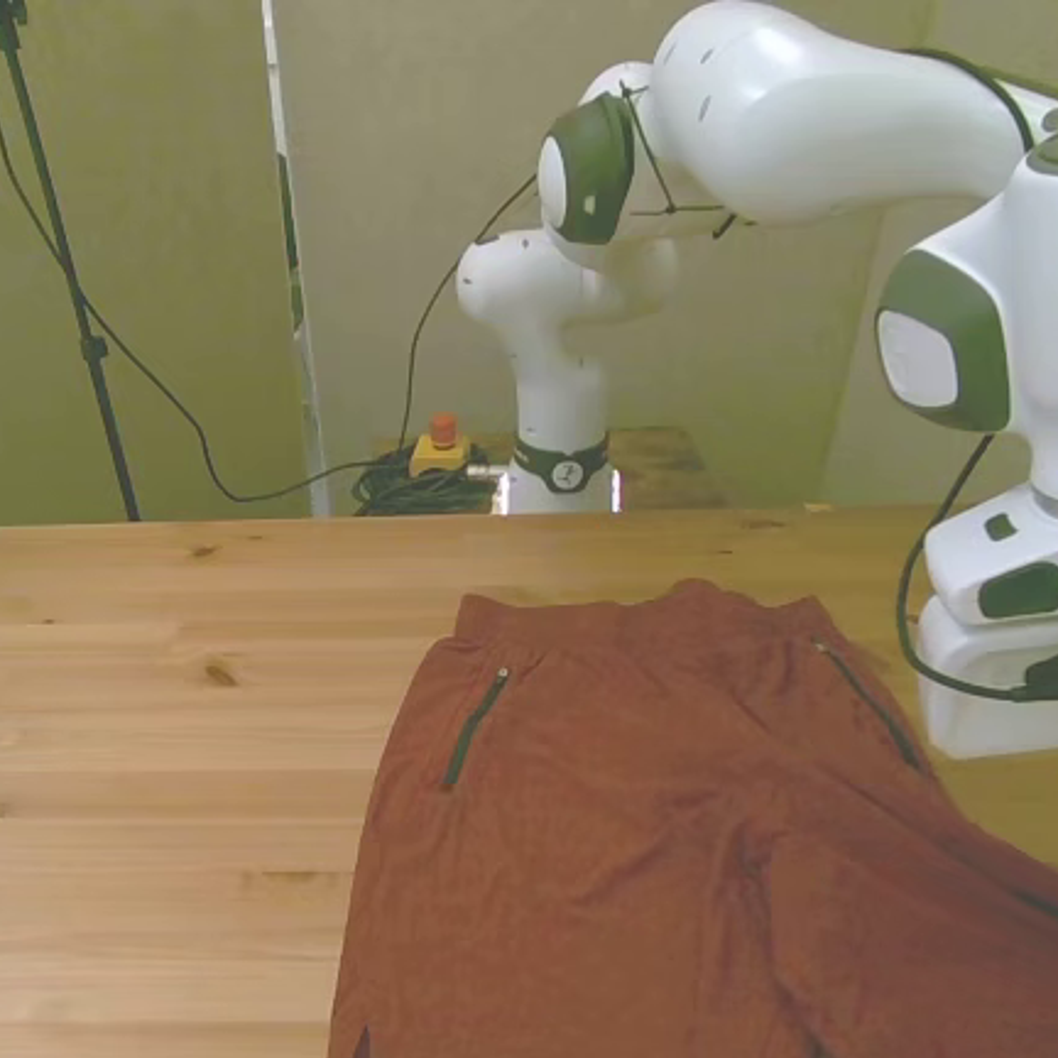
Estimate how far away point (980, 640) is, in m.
0.416
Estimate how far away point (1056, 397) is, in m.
0.372
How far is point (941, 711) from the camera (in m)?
0.441
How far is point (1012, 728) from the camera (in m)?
0.438
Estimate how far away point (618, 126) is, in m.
0.708
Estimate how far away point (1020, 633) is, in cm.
40.9
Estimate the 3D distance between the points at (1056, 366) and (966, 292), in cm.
5.4
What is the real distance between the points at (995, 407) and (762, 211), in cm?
25.6
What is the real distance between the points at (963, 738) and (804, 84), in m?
0.371
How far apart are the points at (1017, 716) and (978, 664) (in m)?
0.032
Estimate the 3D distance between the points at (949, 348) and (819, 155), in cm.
21.4
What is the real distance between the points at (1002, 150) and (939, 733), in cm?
31.7
